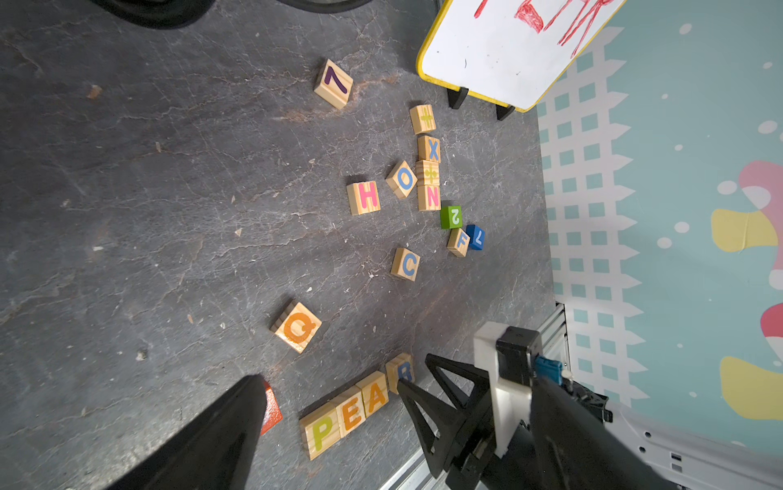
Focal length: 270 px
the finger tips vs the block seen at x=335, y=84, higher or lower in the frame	lower
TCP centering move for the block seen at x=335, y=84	left by 5.7 centimetres, up by 9.3 centimetres
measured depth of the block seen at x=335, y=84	26.5 centimetres
